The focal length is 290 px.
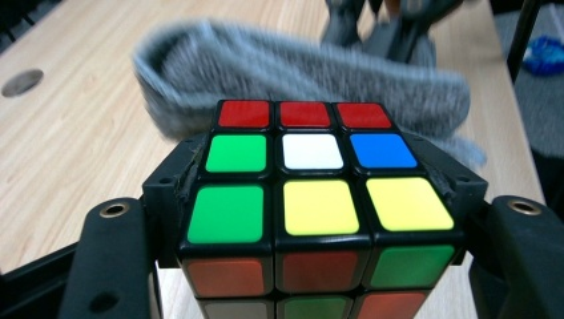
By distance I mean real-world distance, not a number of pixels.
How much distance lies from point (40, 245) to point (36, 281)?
8.07 inches

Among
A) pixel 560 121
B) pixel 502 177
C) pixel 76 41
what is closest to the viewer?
pixel 502 177

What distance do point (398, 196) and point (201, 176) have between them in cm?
4.6

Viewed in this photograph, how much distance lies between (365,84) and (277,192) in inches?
2.61

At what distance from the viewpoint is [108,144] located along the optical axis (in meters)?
0.267

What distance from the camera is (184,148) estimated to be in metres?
0.092

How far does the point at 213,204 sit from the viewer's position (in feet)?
0.208

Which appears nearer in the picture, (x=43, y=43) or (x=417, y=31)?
(x=417, y=31)

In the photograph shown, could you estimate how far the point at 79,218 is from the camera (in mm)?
226

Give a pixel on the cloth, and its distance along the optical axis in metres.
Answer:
[299,73], 0.109 metres

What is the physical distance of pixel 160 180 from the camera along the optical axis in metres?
0.075

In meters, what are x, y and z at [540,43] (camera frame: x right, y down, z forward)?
(1.050, -0.474, 1.166)

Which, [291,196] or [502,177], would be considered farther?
[502,177]

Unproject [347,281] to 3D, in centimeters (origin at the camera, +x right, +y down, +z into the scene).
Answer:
(1.5, 2.7, 6.4)

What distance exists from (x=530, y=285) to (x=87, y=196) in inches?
10.90

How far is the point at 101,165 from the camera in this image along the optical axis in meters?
0.254

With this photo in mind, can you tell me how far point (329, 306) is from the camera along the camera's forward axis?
0.236ft

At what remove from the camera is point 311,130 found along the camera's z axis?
83mm
